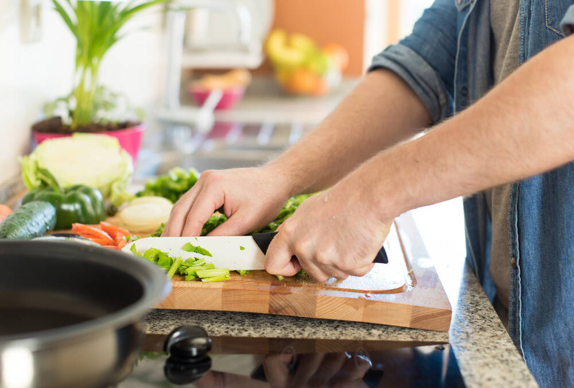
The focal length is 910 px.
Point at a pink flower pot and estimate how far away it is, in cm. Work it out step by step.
Location: (121, 136)
Endpoints: (32, 133), (141, 138)
Apparent size = sqrt((141 - 32)^2 + (138 - 133)^2) = 109 px
Actual size: about 18.2 cm
Distance from the camera = focal length * actual size / apparent size = 910 * 18.2 / 109 = 151.9 cm
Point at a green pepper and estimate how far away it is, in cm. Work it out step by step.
Location: (69, 202)
Endpoints: (33, 189), (105, 215)
Apparent size = sqrt((105 - 33)^2 + (215 - 189)^2) = 77 px
Actual size: about 10.5 cm
Distance from the camera = focal length * actual size / apparent size = 910 * 10.5 / 77 = 124.1 cm
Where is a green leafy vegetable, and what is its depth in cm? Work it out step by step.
Location: (82, 164)
Endpoints: (21, 158), (132, 171)
Apparent size = sqrt((132 - 21)^2 + (171 - 158)^2) = 112 px
Actual size: about 16.8 cm
Distance from the camera = focal length * actual size / apparent size = 910 * 16.8 / 112 = 136.5 cm
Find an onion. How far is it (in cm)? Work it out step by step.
Location: (146, 214)
Endpoints: (121, 221), (172, 205)
Apparent size = sqrt((172 - 121)^2 + (221 - 205)^2) = 53 px
Actual size: about 7.3 cm
Distance from the camera = focal length * actual size / apparent size = 910 * 7.3 / 53 = 125.3 cm
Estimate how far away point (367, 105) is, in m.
1.23
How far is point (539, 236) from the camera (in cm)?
106.2
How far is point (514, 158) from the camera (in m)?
0.88
